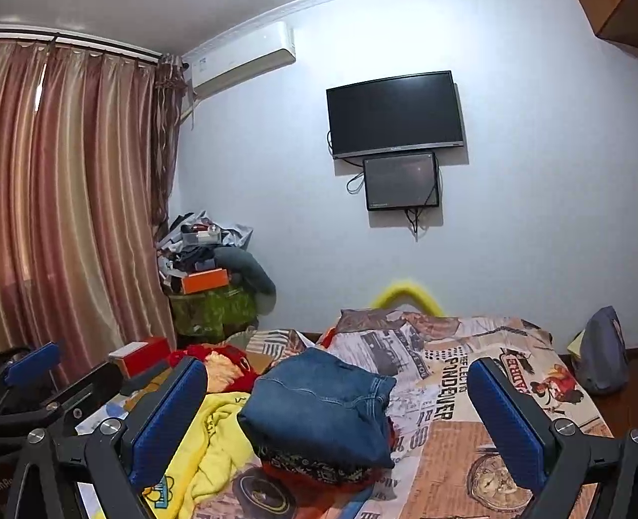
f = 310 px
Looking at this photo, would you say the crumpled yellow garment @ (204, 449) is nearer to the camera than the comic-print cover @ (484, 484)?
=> no
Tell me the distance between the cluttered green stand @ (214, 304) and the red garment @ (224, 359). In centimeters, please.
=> 90.7 cm
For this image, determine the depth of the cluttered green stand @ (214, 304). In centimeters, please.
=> 169.5 cm
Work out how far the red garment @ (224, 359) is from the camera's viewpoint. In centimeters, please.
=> 84.8 cm
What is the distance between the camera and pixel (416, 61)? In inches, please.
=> 56.5 in
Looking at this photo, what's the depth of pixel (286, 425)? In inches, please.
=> 15.7 in
